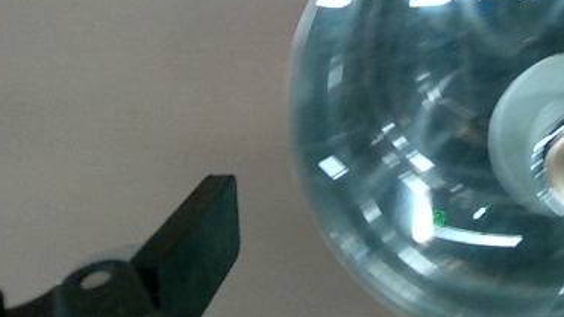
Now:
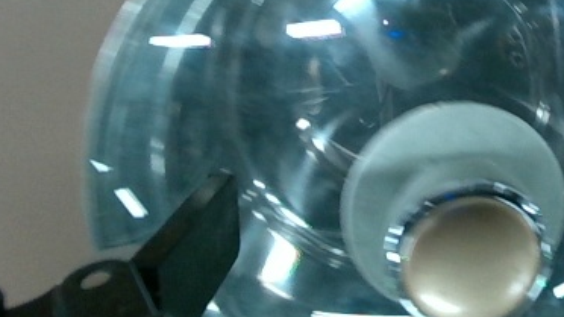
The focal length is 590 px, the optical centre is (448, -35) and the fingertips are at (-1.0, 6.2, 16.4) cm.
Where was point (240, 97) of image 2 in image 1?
[375, 60]
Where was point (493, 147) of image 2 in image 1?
out of view
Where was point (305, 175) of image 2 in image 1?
[425, 126]
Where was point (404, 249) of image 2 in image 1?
[548, 155]
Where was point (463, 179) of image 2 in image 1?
out of view
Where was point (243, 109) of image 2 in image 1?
[377, 70]
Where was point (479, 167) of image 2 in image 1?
out of view
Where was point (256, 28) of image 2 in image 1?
[388, 0]
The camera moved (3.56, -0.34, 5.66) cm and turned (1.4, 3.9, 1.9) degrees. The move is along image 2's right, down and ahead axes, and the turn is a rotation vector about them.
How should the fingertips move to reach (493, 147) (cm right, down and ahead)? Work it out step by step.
Same point in image 1: out of view, so can't triangulate
Depth: about 17.8 cm
Right of the camera = (x - centre x) * depth / focal length = (493 - 448) * 17.8 / 590 = 1.4 cm
Down from the camera = (y - centre y) * depth / focal length = (147 - (-35)) * 17.8 / 590 = 5.5 cm
From the fingertips = (right, down, depth) - fingertips = (1.4, 5.5, 17.8) - (-1.0, 6.2, 16.4) = (2.4, -0.7, 1.4) cm
Is that point where the fingertips would close? maybe
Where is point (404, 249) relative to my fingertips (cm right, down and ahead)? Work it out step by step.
Same point in image 1: (548, 155)
Lens distortion: small
With the camera's turn undone = (548, 155) rotated by (-1.4, -3.9, -1.9) degrees = (514, 166)
Shift in x = 514 - 404 = 110 px
Pixels from centre = 514 - 448 = 66 px
Depth = (focal length * move right - pixels from centre * move ahead) / shift = (590 * 3.56 - 66 * 5.66) / 110 = (2100.4 - 373.56) / 110 = 1726.84 / 110 = 15.7 cm
Right of the camera = (x - centre x) * depth / focal length = (404 - 448) * 15.7 / 590 = -1.2 cm
Down from the camera = (y - centre y) * depth / focal length = (249 - (-35)) * 15.7 / 590 = 7.6 cm
From the fingertips = (right, down, depth) - fingertips = (-1.2, 7.6, 15.7) - (-1.0, 6.2, 16.4) = (-0.2, 1.4, -0.7) cm
Is that point where the fingertips would close? maybe
